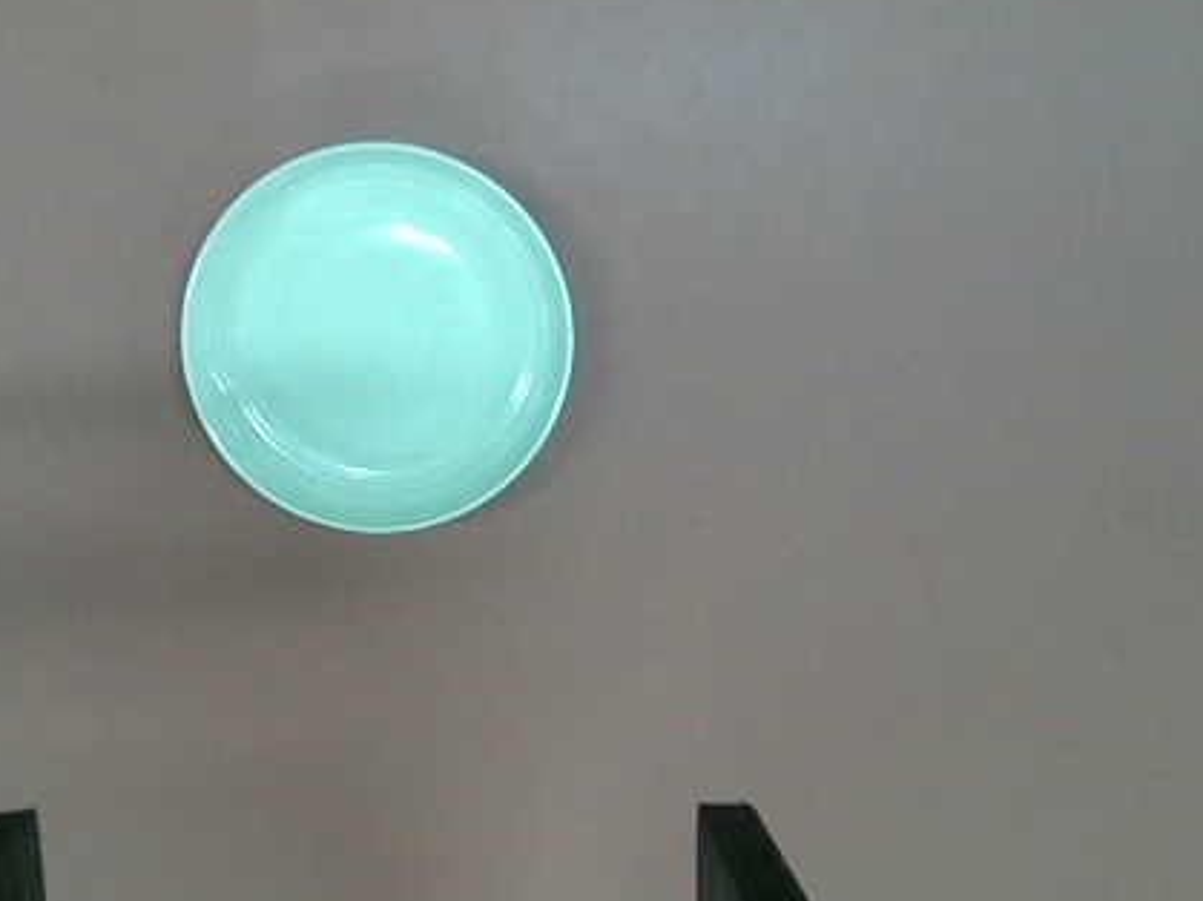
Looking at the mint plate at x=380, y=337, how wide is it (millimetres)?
199 mm
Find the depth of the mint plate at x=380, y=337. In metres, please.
0.582 m
